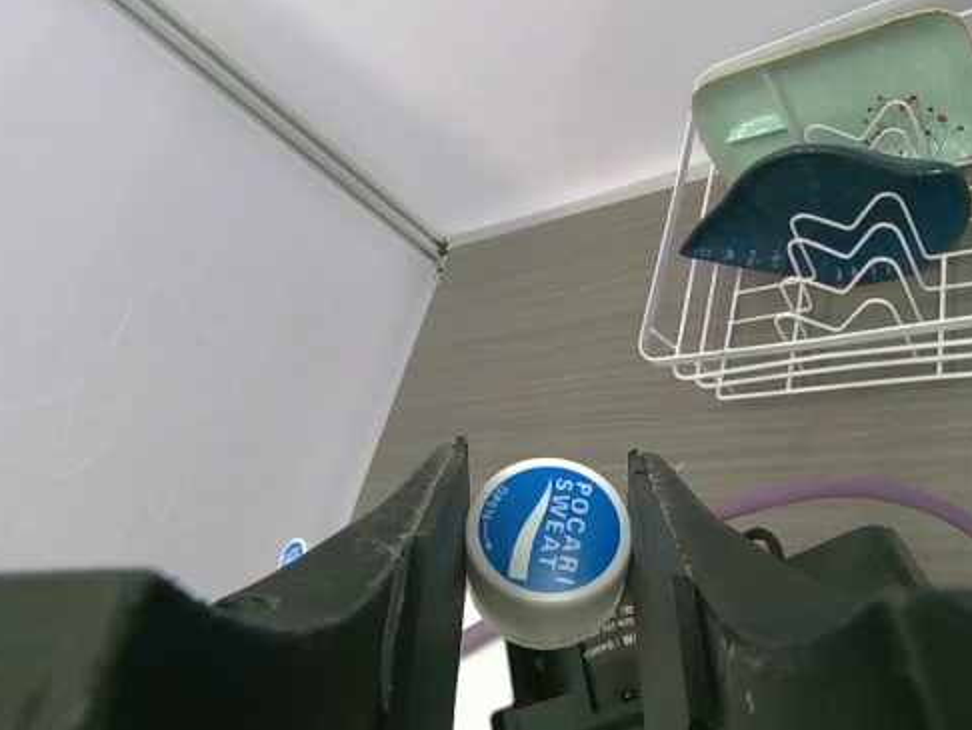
Query: Teleop here, how wide is the bottle cap so I can set the jaws?
[a] 2.7 centimetres
[b] 23.5 centimetres
[c] 11.4 centimetres
[d] 5.5 centimetres
Result: [a]
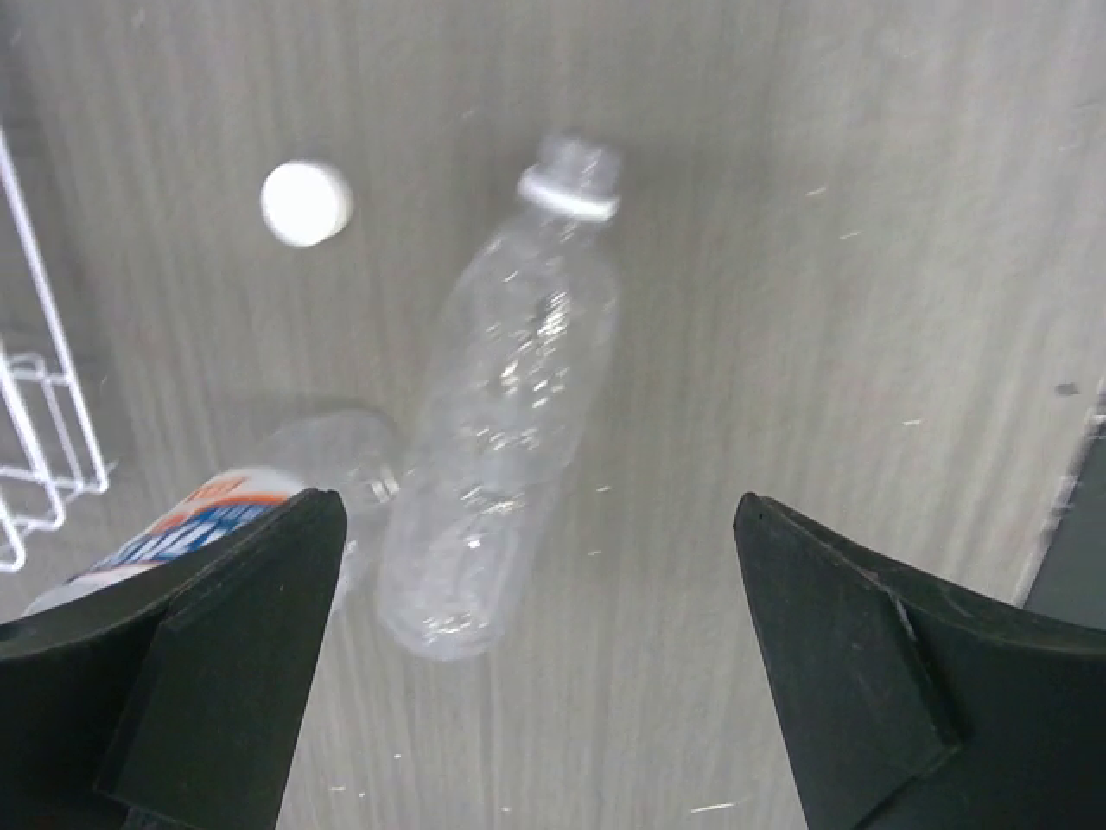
Query: Teleop here, how wide is the white bottle cap at pixel (x=305, y=194) so I can set the jaws?
[a] 3.4 centimetres
[b] 6.4 centimetres
[c] 1.9 centimetres
[d] 11.9 centimetres
Result: [a]
